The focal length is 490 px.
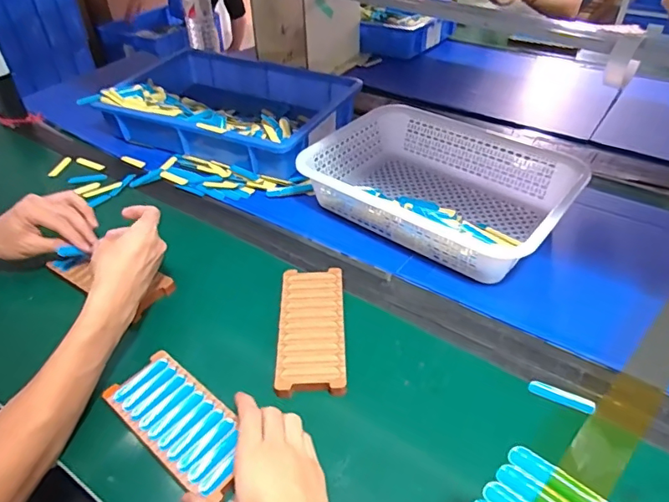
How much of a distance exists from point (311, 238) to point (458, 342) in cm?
25.7

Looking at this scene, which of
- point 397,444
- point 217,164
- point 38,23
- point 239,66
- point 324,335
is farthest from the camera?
point 38,23

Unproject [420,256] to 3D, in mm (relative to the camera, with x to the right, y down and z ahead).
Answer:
(116, 7, 668)

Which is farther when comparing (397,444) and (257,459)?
(397,444)

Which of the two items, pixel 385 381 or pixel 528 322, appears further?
pixel 528 322

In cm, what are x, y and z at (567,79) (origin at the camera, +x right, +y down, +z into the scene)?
(54.7, -40.1, 115.4)

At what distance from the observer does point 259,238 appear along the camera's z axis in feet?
2.232

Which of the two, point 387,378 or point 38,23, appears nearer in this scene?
point 387,378

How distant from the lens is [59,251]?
0.610 meters

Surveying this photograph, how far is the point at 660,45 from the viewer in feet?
4.516

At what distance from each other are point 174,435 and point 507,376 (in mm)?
342

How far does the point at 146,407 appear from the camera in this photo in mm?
493

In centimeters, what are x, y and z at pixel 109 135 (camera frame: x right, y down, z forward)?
(-44.2, -22.6, 96.7)

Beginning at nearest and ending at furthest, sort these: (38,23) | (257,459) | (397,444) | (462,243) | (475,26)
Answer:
(257,459) → (397,444) → (462,243) → (475,26) → (38,23)

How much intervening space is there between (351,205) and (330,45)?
23.24 inches

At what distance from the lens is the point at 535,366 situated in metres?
0.528

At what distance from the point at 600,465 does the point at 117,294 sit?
0.439m

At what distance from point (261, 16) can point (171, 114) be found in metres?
0.374

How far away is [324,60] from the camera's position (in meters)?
1.119

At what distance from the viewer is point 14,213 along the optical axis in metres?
0.626

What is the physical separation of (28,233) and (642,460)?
28.49 inches

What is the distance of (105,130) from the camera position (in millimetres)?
976

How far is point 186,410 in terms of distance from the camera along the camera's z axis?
0.492 metres
